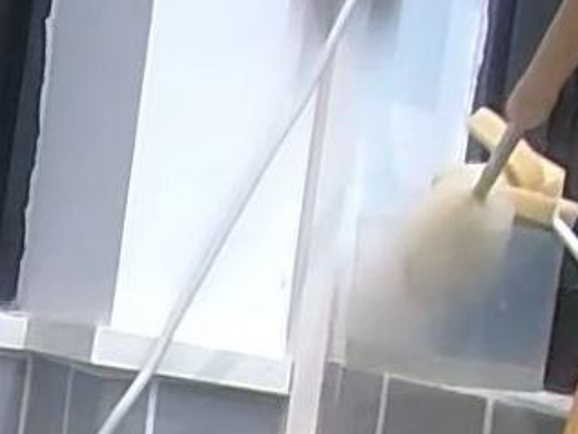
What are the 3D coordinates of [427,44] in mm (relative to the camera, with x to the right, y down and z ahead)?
(105, -131, 813)

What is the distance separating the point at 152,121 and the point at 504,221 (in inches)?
9.13

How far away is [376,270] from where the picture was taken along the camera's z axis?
738 millimetres

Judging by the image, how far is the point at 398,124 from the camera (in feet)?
2.585

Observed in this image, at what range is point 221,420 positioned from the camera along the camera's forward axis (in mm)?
741

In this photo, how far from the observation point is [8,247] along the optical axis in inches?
35.89

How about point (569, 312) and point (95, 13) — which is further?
point (95, 13)

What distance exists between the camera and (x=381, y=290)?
731mm

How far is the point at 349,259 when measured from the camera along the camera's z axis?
0.745 meters

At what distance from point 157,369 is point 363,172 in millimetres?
220

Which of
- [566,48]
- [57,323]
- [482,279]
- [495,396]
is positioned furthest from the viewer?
[57,323]

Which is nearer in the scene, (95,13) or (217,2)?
(217,2)

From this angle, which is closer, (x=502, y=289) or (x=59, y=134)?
(x=502, y=289)

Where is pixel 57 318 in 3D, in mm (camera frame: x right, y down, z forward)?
(-187, 81, 830)

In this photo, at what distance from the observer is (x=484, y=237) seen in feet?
2.131

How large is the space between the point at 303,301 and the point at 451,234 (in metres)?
0.141

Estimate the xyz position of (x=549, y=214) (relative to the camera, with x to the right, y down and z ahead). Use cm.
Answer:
(16.7, -0.1, 67.8)

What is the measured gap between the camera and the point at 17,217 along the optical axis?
0.912m

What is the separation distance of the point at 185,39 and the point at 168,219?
0.121 metres

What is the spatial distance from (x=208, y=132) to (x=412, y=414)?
0.221m

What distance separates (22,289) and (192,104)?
0.980 ft

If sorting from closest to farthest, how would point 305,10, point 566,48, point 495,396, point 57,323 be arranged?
point 566,48 < point 495,396 < point 305,10 < point 57,323

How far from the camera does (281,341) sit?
0.734m
